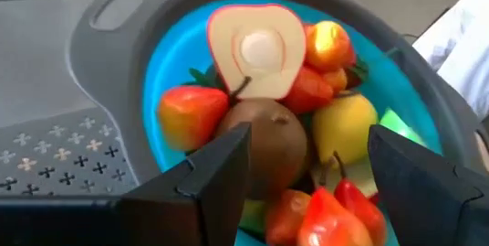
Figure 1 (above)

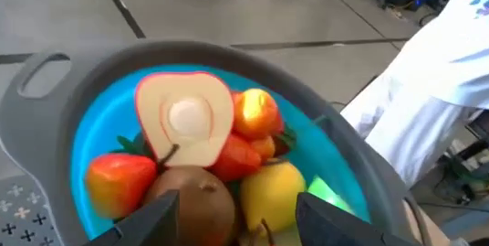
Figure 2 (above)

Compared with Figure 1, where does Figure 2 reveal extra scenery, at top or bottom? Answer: top
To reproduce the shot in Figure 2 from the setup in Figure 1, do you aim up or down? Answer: up
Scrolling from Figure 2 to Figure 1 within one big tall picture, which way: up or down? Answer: down
